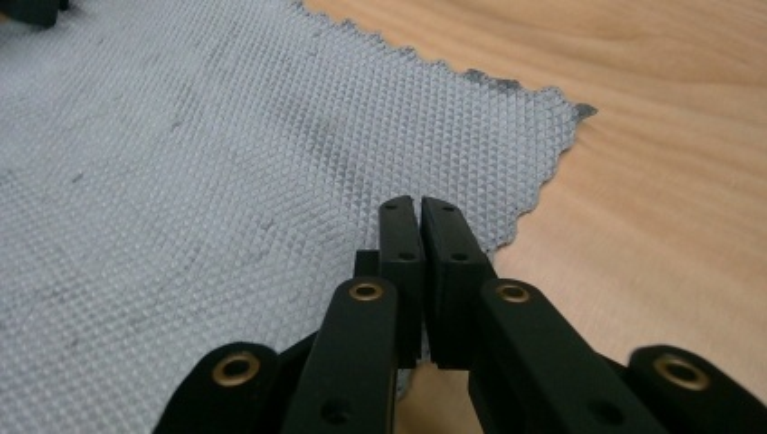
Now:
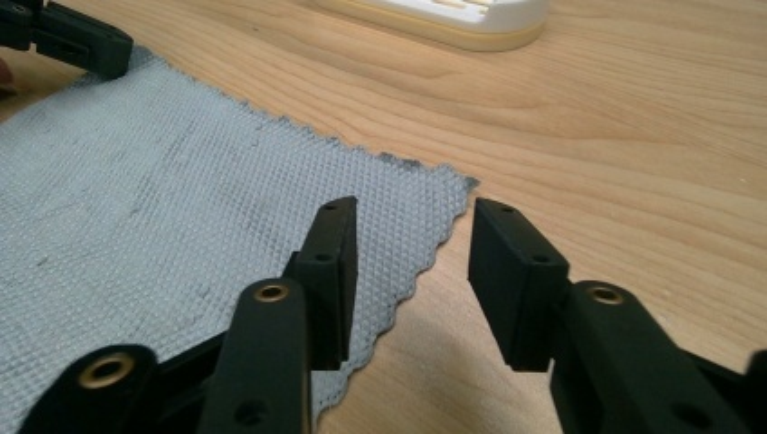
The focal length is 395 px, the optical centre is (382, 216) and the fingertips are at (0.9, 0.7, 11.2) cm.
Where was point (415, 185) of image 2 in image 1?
[512, 112]
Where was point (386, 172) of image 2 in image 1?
[473, 94]
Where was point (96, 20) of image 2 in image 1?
out of view
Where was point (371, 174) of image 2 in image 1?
[456, 96]
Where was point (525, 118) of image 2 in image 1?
[620, 52]
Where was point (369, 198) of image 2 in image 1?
[455, 123]
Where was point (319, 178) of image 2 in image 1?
[392, 97]
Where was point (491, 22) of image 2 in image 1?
out of view
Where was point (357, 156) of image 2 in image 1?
[437, 73]
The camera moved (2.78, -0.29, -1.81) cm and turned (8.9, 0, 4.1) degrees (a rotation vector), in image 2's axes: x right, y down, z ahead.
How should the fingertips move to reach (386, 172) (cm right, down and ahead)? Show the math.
In image 1: (473, 94)
Lens distortion: small
Corrected for the turn = (473, 94) rotated by (-8.9, 0, -4.1) degrees = (463, 153)
Disparity in x = 463 - 386 = 77 px
Pixels from centre = 463 - 382 = 81 px
Depth = (focal length * move right - pixels from centre * move ahead) / disparity = (395 * 2.78 - 81 * (-1.81)) / 77 = (1098.1 - (-146.61)) / 77 = 1244.71 / 77 = 16.2 cm
Right of the camera = (x - centre x) * depth / focal length = (386 - 382) * 16.2 / 395 = 0.2 cm
Down from the camera = (y - centre y) * depth / focal length = (172 - 216) * 16.2 / 395 = -1.8 cm
From the fingertips = (right, down, depth) - fingertips = (0.2, -1.8, 16.2) - (0.9, 0.7, 11.2) = (-0.7, -2.5, 5.0) cm
If I closed now, would that point be between the fingertips? no
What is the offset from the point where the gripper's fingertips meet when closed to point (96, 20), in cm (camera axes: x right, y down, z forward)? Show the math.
In image 1: out of view, so can't triangulate
Depth by eye ≈ 22.0 cm
Right of the camera ≈ -16.1 cm
Down from the camera ≈ -11.1 cm
From the fingertips = (right, down, depth) - fingertips = (-16.1, -11.1, 22.0) - (0.9, 0.7, 11.2) = (-17.0, -11.8, 10.8) cm
If I closed now, would that point be between the fingertips? no
